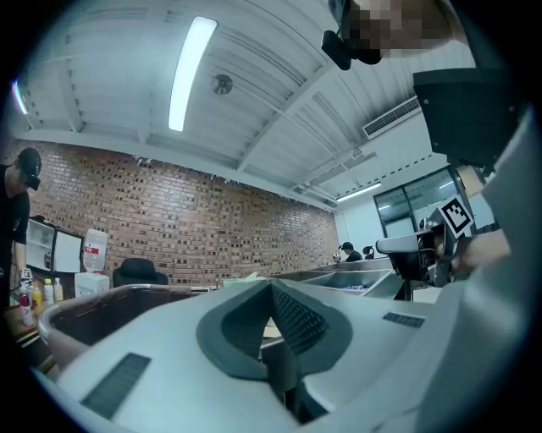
| lens-to-spot at pixel 390,206 distance | 3.62 m |
| nearer of the spot at pixel 323,185 and the spot at pixel 302,261 | The spot at pixel 302,261 |
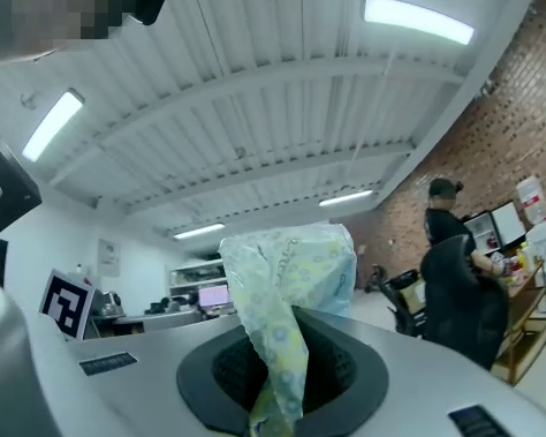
| lens-to-spot at pixel 160,181 distance | 5.08 m |
| nearer of the white ribbed ceiling at 266,60 and the spot at pixel 348,136 | The white ribbed ceiling at 266,60 |
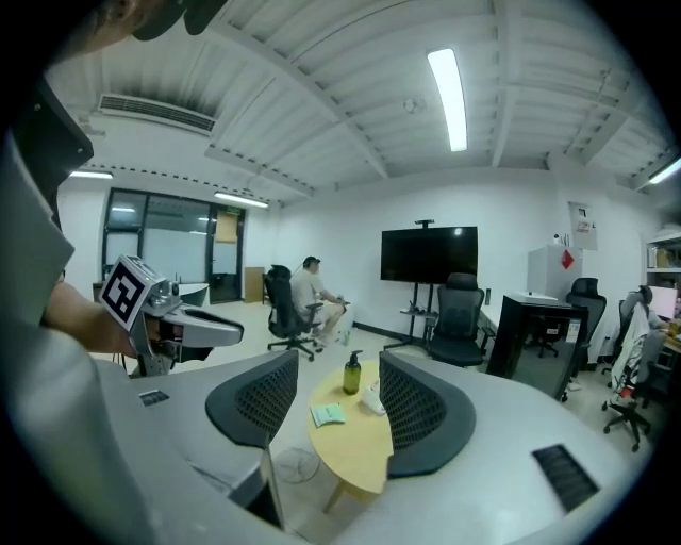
| lens-to-bottle at 351,375 distance | 0.92 m |
